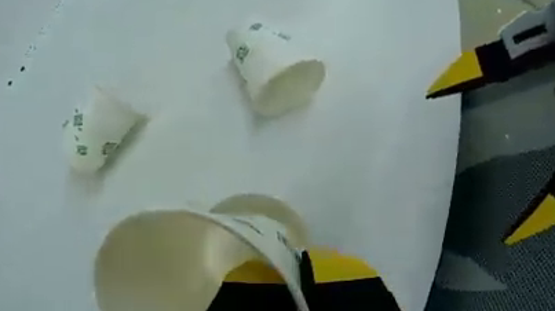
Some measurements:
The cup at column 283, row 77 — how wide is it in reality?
Approximately 6 cm.
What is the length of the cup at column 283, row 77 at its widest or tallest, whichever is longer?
Approximately 9 cm.
